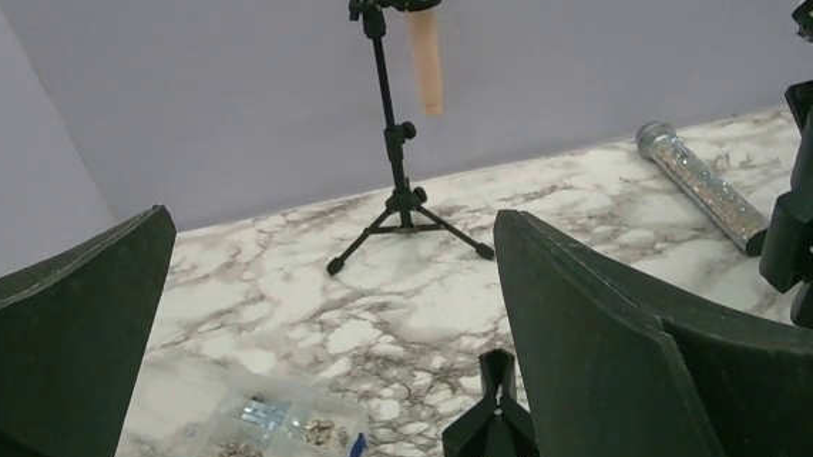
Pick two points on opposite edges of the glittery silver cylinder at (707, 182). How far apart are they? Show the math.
Actual span ~ 4.2 cm
Edge pixels: (692, 199), (717, 173)
Span in the image = sqrt((717 - 692)**2 + (199 - 173)**2) = 36 px
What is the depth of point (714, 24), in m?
0.74
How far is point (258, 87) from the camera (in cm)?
72.6
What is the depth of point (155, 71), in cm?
70.1
